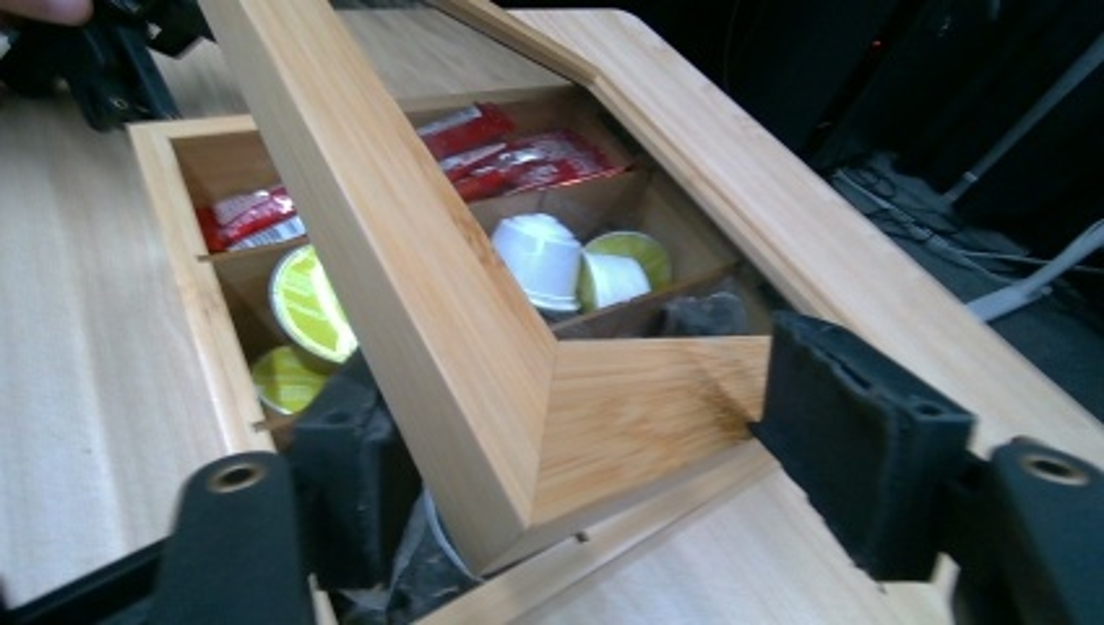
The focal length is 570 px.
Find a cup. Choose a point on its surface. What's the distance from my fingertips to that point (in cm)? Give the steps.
Where the fingertips would meet: at (595, 345), depth ~ 11.2 cm
Cup: at (537, 248), depth ~ 23.9 cm
Ahead = object depth - fingertip depth = 23.9 - 11.2 = 12.7 cm
Right of the fingertips ~ -1.4 cm
Down from the fingertips ~ -3.3 cm
Distance = sqrt(ahead**2 + right**2 + down**2) = sqrt(12.7**2 + (-1.4)**2 + (-3.3)**2) = 13.2 cm
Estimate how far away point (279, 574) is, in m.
0.05
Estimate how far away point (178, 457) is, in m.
0.22
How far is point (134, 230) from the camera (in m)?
0.28
